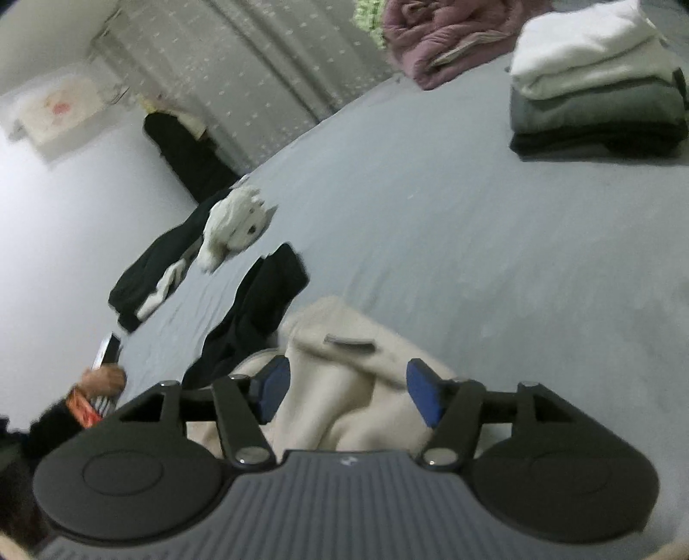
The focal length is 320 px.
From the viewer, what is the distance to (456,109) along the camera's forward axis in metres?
0.497

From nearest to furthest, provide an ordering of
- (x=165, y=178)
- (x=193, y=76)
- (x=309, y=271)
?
(x=309, y=271) < (x=193, y=76) < (x=165, y=178)

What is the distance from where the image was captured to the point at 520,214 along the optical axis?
0.808 feet

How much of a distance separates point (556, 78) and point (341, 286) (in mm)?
304

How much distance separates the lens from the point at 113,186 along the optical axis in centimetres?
174.9

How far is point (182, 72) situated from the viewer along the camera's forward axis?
5.968ft

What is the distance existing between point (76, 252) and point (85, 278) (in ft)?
0.606

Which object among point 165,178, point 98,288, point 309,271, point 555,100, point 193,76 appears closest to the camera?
point 555,100

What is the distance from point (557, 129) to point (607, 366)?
22.7cm

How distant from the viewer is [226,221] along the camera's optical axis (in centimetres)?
63.3

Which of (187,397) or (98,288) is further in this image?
(98,288)

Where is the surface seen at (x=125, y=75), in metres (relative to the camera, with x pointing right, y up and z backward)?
(-1.878, 1.796, -1.753)

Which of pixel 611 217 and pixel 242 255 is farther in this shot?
pixel 242 255

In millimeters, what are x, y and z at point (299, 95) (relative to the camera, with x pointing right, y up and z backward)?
(-344, 1385, -1996)

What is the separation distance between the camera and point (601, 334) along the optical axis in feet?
0.464

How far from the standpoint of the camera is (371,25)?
819 mm

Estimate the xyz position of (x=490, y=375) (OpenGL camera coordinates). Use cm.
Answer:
(8.7, -5.4, -17.7)

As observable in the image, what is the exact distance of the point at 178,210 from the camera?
2196mm

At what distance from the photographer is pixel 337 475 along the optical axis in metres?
0.051

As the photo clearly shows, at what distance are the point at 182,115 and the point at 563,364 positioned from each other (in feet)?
9.122

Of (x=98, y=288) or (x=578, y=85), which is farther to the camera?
(x=98, y=288)

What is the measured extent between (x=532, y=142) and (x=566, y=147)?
0.122ft

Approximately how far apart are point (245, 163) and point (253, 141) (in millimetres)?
213
